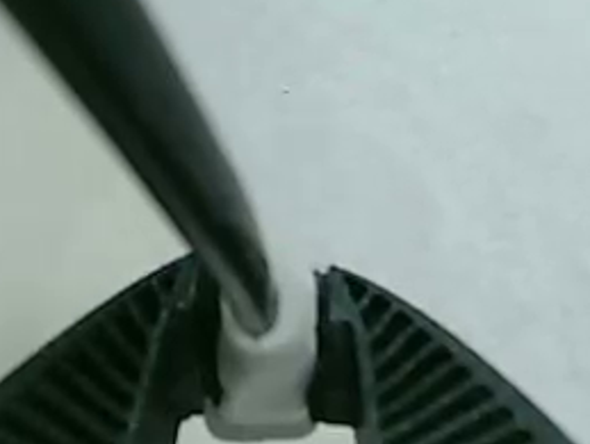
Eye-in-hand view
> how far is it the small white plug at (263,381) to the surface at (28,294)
4.6in.
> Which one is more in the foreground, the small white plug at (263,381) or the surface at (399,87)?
The small white plug at (263,381).
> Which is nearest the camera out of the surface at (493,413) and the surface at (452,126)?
The surface at (493,413).
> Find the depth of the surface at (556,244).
9.0in.
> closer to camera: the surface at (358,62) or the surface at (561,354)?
The surface at (561,354).
